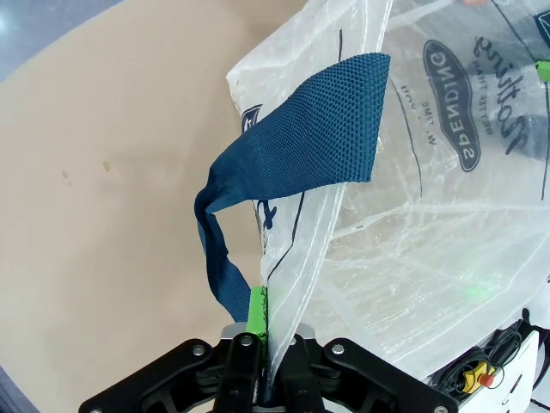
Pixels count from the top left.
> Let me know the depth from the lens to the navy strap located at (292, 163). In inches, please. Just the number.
4.2
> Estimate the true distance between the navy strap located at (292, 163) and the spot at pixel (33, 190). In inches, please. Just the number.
14.7
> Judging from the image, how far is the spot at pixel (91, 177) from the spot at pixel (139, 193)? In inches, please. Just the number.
2.6
